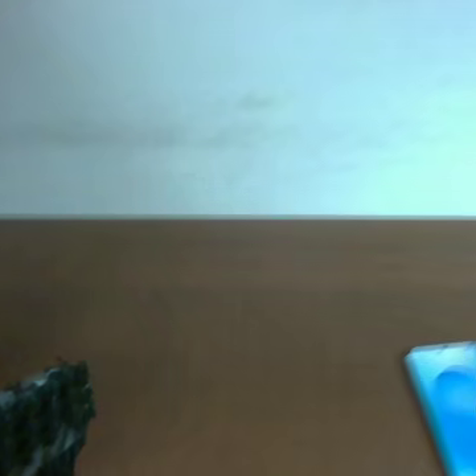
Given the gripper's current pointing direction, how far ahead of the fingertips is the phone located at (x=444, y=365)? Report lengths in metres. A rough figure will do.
~0.24 metres
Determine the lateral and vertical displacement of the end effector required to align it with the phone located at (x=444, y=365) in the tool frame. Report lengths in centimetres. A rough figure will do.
14 centimetres right, 22 centimetres down
